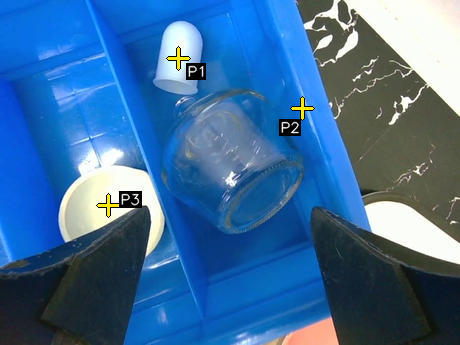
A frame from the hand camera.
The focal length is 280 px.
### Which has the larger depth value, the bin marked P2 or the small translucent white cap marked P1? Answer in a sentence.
Seen from the camera, of the bin marked P2 and the small translucent white cap marked P1 the further one is the small translucent white cap.

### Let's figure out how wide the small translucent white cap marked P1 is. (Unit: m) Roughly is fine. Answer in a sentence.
Measured across, the small translucent white cap marked P1 comes to 0.03 m.

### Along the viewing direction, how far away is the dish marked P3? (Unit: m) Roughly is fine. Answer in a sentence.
The dish marked P3 appears at a camera distance of 0.18 m.

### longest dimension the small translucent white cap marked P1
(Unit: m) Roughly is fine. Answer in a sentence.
Measured along its longest side, the small translucent white cap marked P1 is about 0.05 m.

